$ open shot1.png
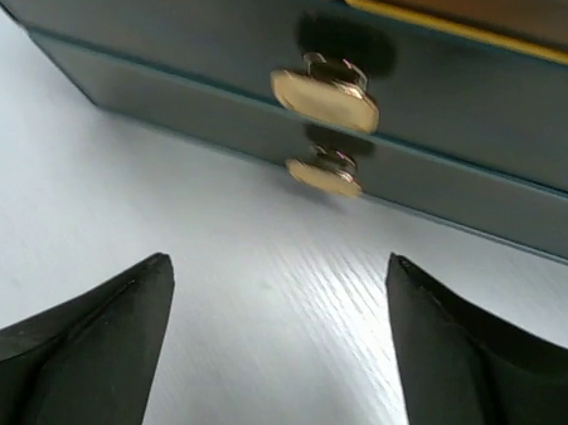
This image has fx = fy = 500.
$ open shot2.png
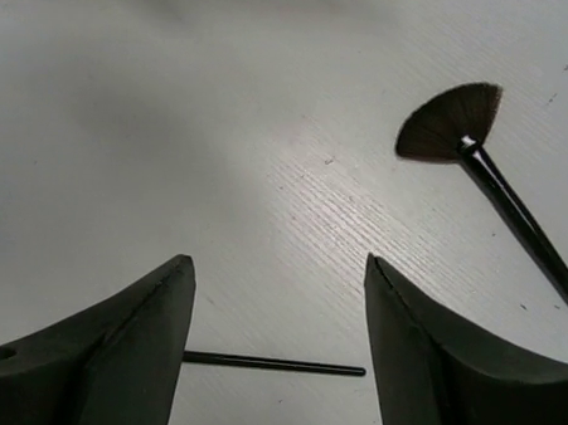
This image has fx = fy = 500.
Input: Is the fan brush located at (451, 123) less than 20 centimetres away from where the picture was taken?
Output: No.
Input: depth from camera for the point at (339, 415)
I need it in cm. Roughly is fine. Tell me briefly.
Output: Roughly 31 centimetres.
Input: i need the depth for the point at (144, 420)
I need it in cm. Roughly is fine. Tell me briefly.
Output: Around 10 centimetres.
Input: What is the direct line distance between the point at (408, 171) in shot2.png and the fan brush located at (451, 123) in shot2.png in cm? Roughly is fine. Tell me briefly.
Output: Estimated: 4 centimetres.
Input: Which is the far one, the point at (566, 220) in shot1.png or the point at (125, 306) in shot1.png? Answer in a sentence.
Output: I'd go with the point at (566, 220) in shot1.png.
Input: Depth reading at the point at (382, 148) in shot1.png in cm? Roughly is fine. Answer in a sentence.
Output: The depth is 22 centimetres.
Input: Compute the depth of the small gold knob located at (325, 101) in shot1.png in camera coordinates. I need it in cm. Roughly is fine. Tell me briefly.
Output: Approximately 17 centimetres.
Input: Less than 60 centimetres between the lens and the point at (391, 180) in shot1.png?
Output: Yes.
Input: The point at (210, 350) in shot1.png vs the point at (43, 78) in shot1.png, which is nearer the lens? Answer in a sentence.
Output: That's the point at (210, 350) in shot1.png.
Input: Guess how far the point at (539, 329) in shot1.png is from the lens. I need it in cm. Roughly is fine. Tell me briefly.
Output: About 26 centimetres.
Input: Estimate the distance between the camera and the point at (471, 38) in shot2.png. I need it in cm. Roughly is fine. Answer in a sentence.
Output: That's 37 centimetres.
